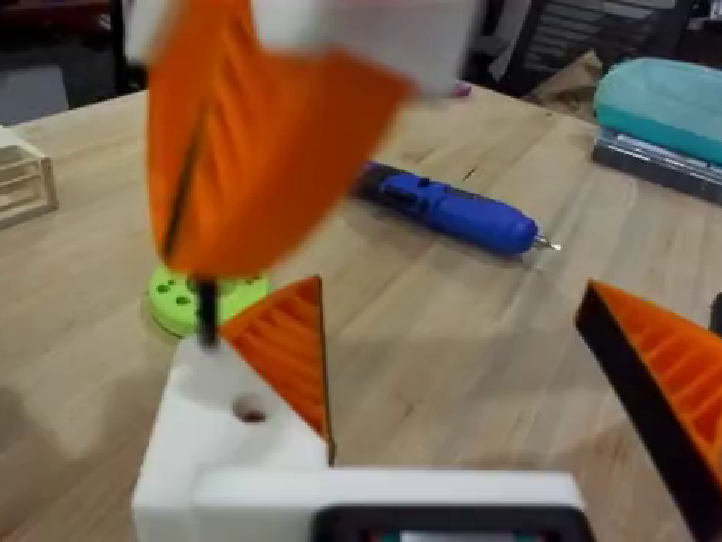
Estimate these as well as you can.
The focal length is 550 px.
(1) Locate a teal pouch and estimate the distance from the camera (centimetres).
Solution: column 691, row 106, 75.3 cm
